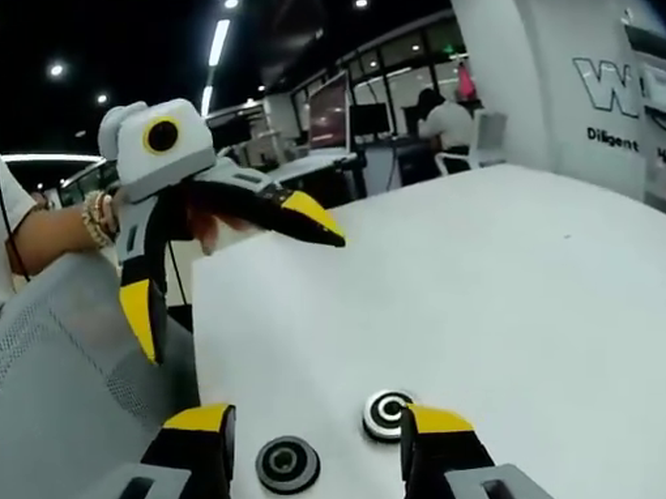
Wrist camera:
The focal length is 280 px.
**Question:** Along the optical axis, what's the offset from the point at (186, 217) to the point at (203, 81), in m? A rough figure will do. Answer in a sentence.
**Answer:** The offset in depth of the point at (203, 81) relative to the point at (186, 217) is 3.32 metres.

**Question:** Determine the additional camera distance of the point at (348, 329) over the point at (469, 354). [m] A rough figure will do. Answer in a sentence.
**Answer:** The additional distance from the camera to the point at (348, 329), beyond the point at (469, 354), is 0.06 metres.

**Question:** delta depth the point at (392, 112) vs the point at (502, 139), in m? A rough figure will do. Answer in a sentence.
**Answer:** The additional distance from the camera to the point at (392, 112), beyond the point at (502, 139), is 2.14 metres.

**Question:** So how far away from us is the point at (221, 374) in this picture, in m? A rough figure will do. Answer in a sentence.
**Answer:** The point at (221, 374) sits 0.24 metres from the camera.

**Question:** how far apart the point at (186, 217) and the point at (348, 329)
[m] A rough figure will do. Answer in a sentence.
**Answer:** The actual distance between the point at (186, 217) and the point at (348, 329) is close to 0.19 metres.

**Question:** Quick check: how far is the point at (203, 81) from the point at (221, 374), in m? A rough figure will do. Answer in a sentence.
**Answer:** The real-world distance between the point at (203, 81) and the point at (221, 374) is approximately 4.78 metres.

